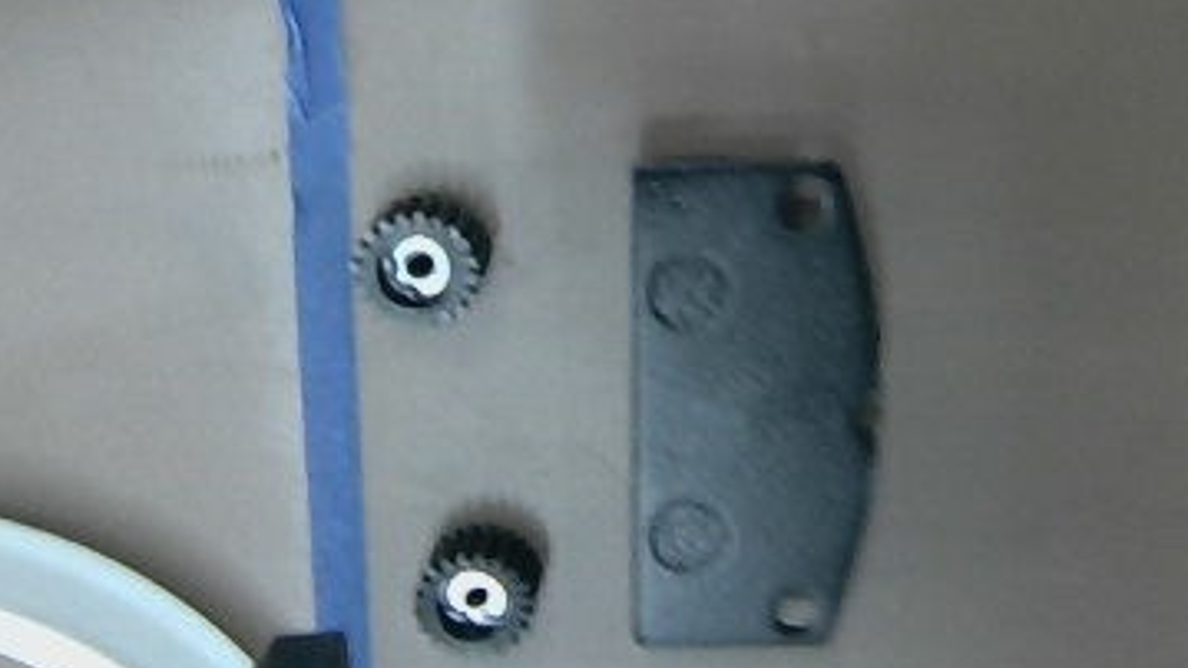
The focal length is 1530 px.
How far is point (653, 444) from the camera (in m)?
0.26
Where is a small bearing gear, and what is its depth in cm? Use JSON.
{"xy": [421, 259], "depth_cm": 25.8}
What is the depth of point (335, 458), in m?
0.27
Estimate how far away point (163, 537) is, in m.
0.28
